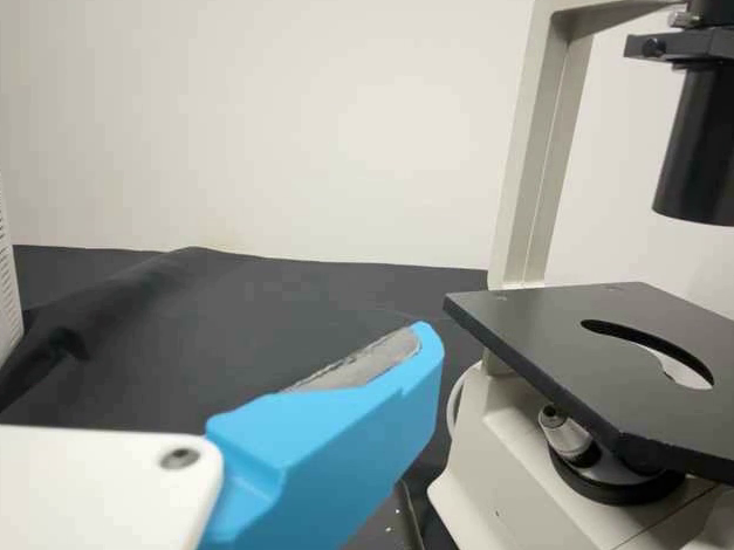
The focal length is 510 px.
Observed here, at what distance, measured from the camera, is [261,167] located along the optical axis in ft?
2.945

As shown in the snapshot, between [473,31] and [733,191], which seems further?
[473,31]

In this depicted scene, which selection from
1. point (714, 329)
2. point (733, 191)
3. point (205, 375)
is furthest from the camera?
point (205, 375)

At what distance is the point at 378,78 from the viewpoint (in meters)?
0.819

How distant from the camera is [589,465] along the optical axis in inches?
11.51

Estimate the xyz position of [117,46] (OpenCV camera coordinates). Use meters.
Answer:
(-0.407, -0.374, 0.837)

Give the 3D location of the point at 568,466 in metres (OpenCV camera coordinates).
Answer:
(0.117, 0.112, 0.302)

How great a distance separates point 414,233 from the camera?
0.912 m

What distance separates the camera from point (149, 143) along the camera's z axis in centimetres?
89.9

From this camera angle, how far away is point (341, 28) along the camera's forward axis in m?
0.796

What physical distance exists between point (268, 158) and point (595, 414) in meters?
0.763

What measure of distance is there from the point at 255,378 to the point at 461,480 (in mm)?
287

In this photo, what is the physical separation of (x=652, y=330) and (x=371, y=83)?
0.629 m

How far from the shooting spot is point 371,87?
0.825 metres

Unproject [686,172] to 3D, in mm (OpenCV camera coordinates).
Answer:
(154, -50, 250)

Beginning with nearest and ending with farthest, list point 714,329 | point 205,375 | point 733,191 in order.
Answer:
point 733,191 < point 714,329 < point 205,375

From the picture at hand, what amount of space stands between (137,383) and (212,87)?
515 mm

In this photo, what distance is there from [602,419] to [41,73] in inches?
39.08

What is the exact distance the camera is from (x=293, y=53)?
32.14 inches

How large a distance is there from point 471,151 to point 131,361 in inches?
23.62

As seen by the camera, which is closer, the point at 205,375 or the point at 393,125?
the point at 205,375

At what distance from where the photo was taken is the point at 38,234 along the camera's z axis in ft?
3.195

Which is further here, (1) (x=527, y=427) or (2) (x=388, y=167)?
(2) (x=388, y=167)
